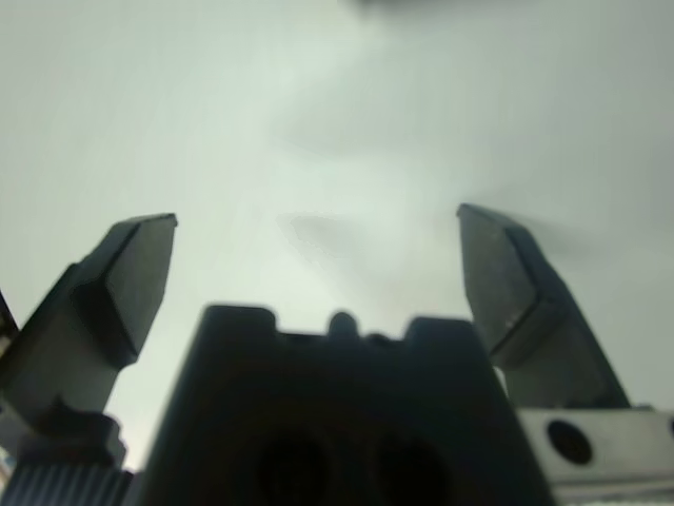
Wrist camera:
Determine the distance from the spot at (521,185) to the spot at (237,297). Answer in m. 0.153m
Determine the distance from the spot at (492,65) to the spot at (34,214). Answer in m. 0.340m
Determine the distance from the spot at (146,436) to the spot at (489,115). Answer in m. 0.404m
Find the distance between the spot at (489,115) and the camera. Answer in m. 0.104m
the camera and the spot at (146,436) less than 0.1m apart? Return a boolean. false
